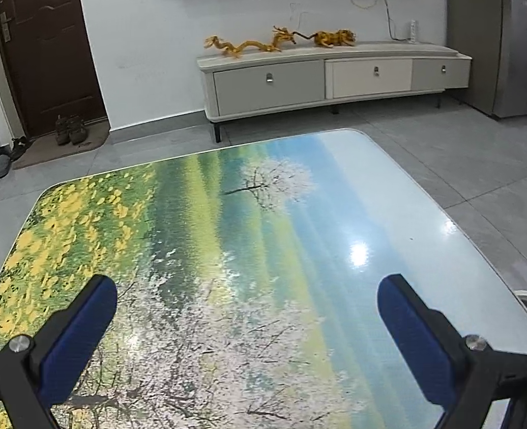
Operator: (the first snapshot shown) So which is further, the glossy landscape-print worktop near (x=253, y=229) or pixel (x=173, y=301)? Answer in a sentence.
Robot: Of the glossy landscape-print worktop near (x=253, y=229) and pixel (x=173, y=301), the more distant from the viewpoint is the glossy landscape-print worktop near (x=253, y=229).
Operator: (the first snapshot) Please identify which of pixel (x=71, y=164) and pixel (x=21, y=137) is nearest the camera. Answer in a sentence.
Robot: Between pixel (x=21, y=137) and pixel (x=71, y=164), the nearer to the camera turns out to be pixel (x=71, y=164).
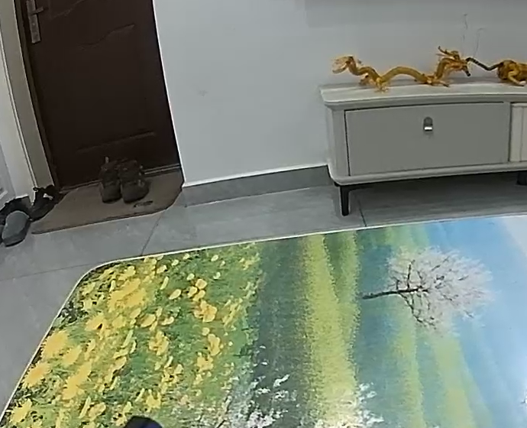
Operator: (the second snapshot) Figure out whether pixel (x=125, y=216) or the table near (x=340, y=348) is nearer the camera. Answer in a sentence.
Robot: Checking the table near (x=340, y=348) against pixel (x=125, y=216), the one with less depth is the table near (x=340, y=348).
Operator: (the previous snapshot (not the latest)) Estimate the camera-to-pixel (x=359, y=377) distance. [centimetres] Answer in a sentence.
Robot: The depth of pixel (x=359, y=377) is 21.0 centimeters.
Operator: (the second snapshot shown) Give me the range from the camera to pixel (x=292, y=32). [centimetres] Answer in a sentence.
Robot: The range from the camera to pixel (x=292, y=32) is 167.4 centimeters.
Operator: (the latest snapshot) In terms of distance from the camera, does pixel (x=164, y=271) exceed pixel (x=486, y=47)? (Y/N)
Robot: N
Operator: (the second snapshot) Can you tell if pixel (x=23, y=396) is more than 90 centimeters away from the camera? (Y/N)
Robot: N
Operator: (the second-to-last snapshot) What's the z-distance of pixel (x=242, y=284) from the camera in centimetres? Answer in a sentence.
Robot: Looking through the camera, pixel (x=242, y=284) is about 29.4 centimeters away.
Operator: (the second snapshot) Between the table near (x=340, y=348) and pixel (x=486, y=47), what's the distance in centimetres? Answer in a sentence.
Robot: A string stretched from the table near (x=340, y=348) to pixel (x=486, y=47) would measure 168.4 centimeters.
